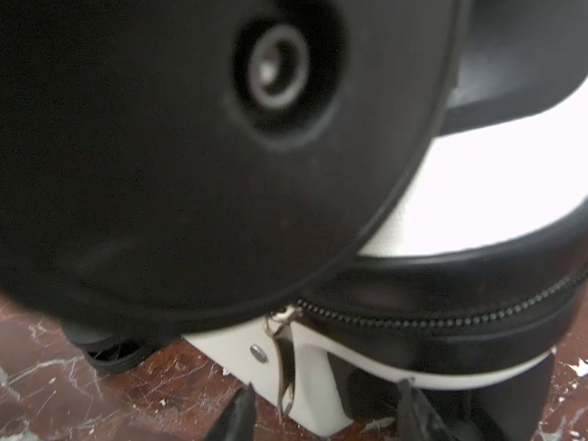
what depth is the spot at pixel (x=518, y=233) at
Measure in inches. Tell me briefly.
Looks like 2.4 inches.
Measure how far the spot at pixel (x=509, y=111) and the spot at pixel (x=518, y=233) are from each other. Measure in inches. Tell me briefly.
Just about 0.9 inches.
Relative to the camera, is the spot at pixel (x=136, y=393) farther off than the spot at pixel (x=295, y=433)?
yes
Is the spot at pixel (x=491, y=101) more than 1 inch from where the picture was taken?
yes
